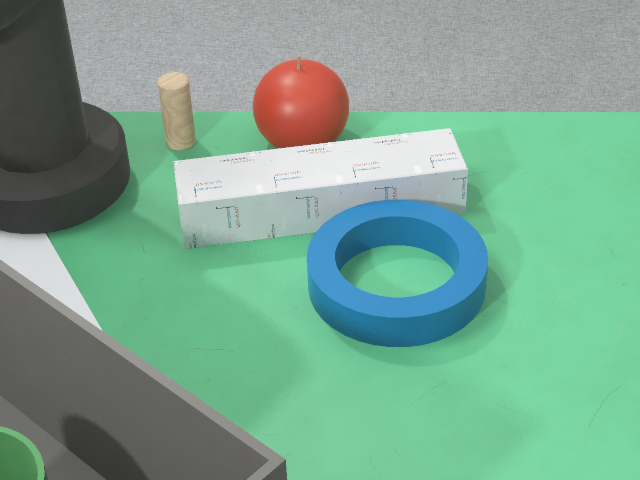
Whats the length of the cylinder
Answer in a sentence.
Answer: In real life, the cylinder is about 5.6 centimetres long.
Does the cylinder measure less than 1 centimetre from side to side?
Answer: no
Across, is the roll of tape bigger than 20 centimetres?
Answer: no
